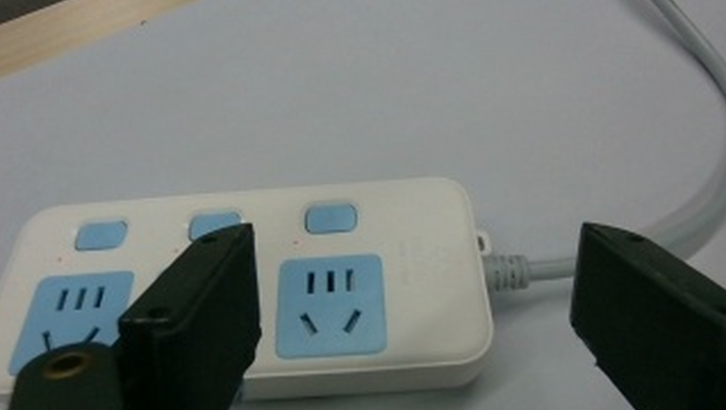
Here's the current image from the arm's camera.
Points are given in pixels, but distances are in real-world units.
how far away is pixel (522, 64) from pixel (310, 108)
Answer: Approx. 4.5 inches
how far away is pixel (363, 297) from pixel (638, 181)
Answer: Approx. 5.5 inches
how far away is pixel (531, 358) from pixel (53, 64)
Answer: Approx. 11.8 inches
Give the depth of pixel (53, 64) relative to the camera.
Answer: Approx. 11.5 inches
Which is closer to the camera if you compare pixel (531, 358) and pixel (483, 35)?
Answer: Pixel (531, 358)
